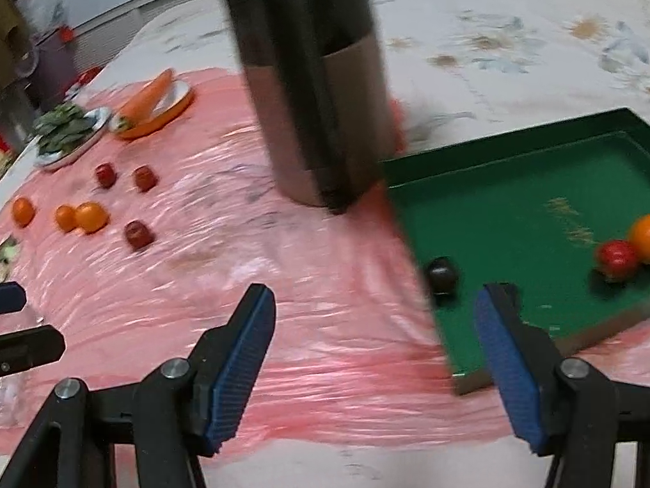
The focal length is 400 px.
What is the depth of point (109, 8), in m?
1.746
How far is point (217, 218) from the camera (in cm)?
38.3
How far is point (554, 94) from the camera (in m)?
0.458
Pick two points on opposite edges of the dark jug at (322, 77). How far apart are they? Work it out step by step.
Actual size ~ 12.3 cm
Opposite edges: (251, 96), (382, 62)
Apparent size = sqrt((382 - 251)**2 + (96 - 62)**2) = 135 px
